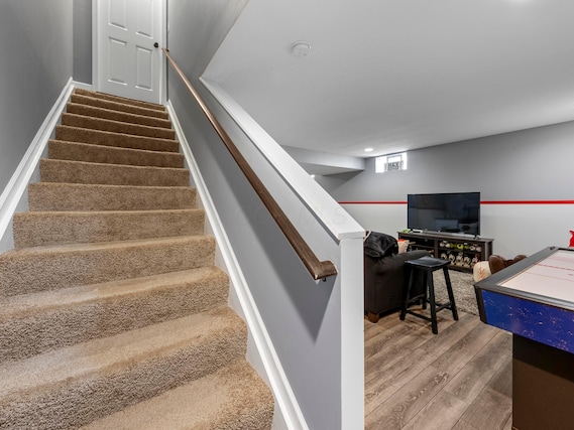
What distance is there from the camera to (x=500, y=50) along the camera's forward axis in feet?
6.46

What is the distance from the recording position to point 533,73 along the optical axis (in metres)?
2.31

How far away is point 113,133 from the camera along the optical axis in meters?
2.42

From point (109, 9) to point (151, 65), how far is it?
0.76 meters

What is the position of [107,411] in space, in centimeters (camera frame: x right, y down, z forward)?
(-69, 76, 100)

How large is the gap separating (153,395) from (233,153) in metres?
1.14

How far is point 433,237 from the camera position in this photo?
15.9 ft

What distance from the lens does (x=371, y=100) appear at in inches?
114

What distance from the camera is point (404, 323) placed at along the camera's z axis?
2.63 metres

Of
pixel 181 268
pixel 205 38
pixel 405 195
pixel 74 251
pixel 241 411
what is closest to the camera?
pixel 241 411

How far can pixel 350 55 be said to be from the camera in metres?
1.99

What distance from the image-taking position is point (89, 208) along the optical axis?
1.76m

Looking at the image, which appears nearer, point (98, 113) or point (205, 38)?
point (205, 38)

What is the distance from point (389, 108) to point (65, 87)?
3.61m

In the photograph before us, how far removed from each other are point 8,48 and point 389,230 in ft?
20.3

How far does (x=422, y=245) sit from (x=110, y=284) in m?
5.39

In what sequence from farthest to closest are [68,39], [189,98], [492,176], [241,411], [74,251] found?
[492,176] > [68,39] > [189,98] > [74,251] > [241,411]

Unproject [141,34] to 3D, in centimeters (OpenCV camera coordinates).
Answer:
(-211, -263, 378)

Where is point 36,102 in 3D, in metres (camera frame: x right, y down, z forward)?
(-1.81, -0.82, 1.86)

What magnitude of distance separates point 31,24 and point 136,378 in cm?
245

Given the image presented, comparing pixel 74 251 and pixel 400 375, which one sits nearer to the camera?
pixel 74 251

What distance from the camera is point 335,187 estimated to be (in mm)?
7475

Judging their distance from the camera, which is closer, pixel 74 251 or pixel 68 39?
pixel 74 251
